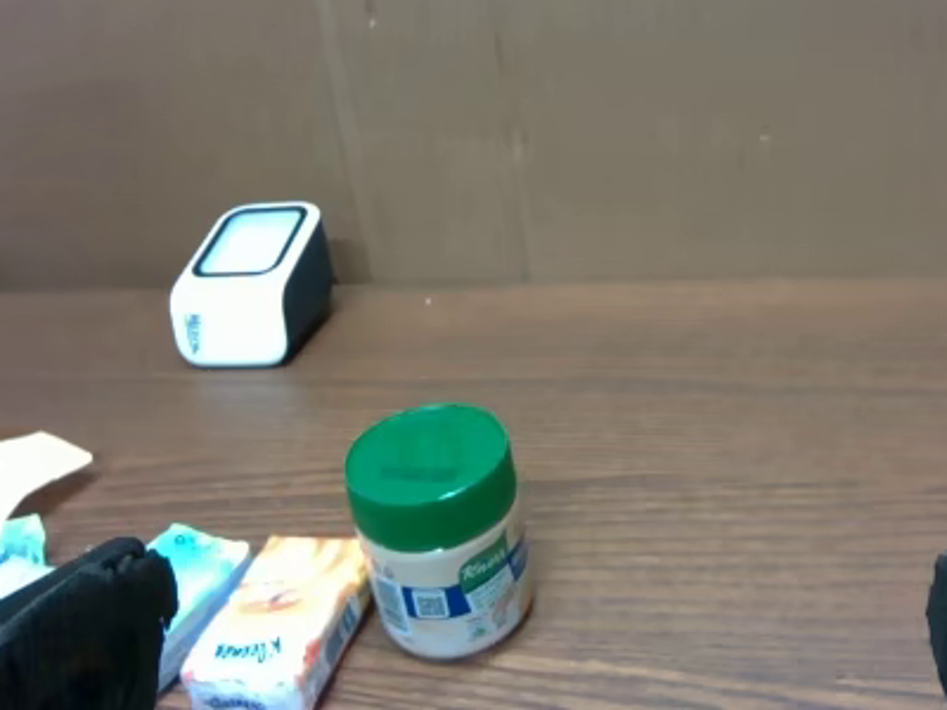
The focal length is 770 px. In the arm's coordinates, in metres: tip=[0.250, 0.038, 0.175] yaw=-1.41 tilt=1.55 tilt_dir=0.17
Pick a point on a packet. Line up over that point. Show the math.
Packet: at (268, 654)
Spot straight below the gripper: below the picture
Gap right in the picture ≈ -0.129 m
Gap up in the picture ≈ 0.131 m
Picture right, in the arm's axes = (cos(yaw), sin(yaw)) = (cos(-1.41), sin(-1.41)) = (0.160, -0.987)
Picture up, in the arm's axes = (-sin(yaw), cos(yaw)) = (0.987, 0.160)
Move = gap right * picture right + gap up * picture up = -0.129 * (0.160, -0.987) + 0.131 * (0.987, 0.160) = (0.109, 0.148) m
New position = tip + move = (0.250, 0.038) + (0.109, 0.148) = (0.359, 0.186) m
Distance to move = sqrt(0.109^2 + 0.148^2) = 0.184 m
Lined up to begin with (within 0.02 m)? 0.184 >= 0.02, so no
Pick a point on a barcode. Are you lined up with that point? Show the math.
Barcode: at (389, 597)
Spot straight below the gripper: below the picture
Gap right in the picture ≈ -0.084 m
Gap up in the picture ≈ 0.148 m
Picture right, in the arm's axes = (cos(yaw), sin(yaw)) = (cos(-1.41), sin(-1.41)) = (0.160, -0.987)
Picture up, in the arm's axes = (-sin(yaw), cos(yaw)) = (0.987, 0.160)
Move = gap right * picture right + gap up * picture up = -0.084 * (0.160, -0.987) + 0.148 * (0.987, 0.160) = (0.133, 0.107) m
New position = tip + move = (0.250, 0.038) + (0.133, 0.107) = (0.383, 0.145) m
Distance to move = sqrt(0.133^2 + 0.107^2) = 0.171 m
Lined up (within 0.02 m)? 0.171 >= 0.02, so no
